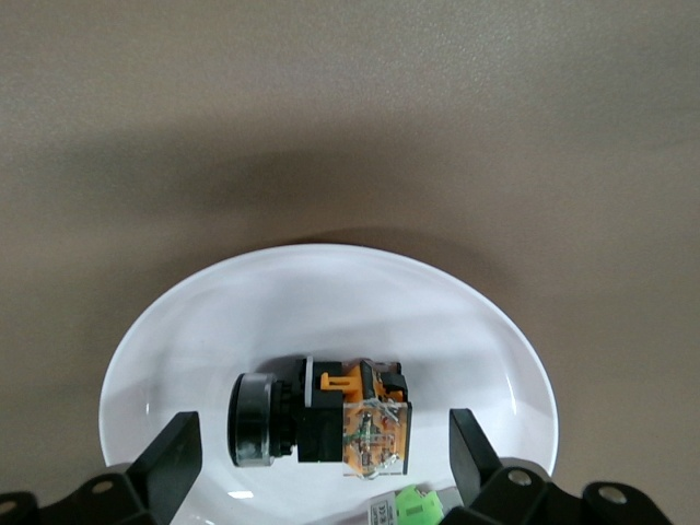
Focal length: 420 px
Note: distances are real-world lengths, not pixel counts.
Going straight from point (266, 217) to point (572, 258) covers 117 mm.
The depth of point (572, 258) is 161 mm.
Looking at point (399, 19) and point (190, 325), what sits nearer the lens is point (399, 19).
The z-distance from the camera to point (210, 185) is 154 mm.
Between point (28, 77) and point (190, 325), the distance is 101 mm.
